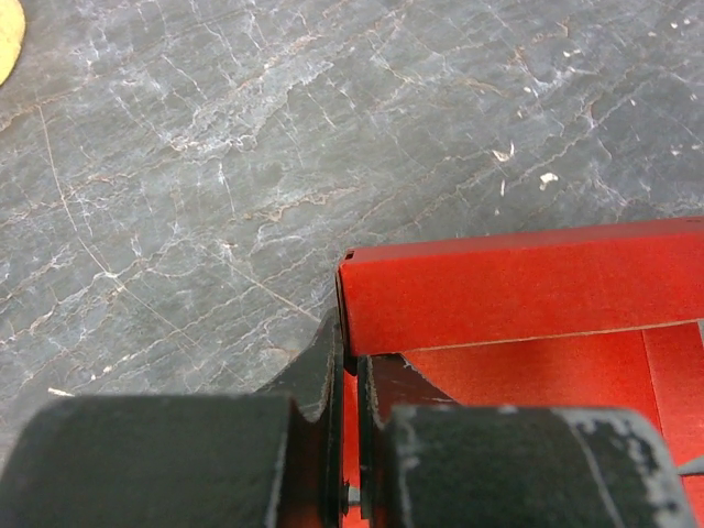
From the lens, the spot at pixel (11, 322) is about 206 mm away.
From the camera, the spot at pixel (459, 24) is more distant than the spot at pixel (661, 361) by 63 mm.
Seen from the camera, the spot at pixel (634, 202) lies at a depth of 205 mm.
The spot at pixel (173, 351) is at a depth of 198 mm.
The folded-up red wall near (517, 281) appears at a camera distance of 103 mm.
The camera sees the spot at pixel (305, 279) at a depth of 204 mm.
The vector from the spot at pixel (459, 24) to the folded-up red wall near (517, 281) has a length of 194 mm.
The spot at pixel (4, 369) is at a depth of 200 mm.
